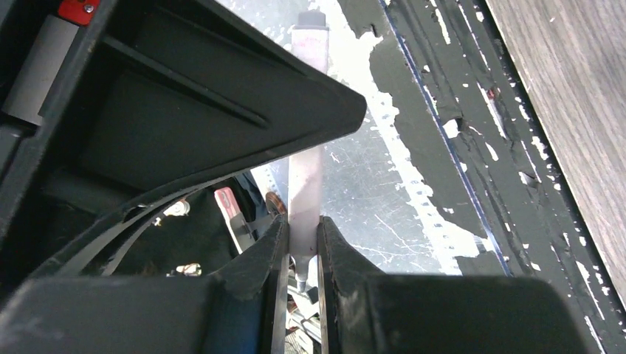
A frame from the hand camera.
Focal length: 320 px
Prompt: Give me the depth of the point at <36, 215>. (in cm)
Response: 7.6 cm

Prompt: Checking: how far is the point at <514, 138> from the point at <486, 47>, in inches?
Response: 2.3 in

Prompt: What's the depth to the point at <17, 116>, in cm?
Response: 7.8 cm

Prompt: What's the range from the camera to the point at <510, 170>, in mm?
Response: 212 mm

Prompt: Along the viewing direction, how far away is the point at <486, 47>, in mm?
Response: 193 mm

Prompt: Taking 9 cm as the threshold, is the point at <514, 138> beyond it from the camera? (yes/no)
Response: yes

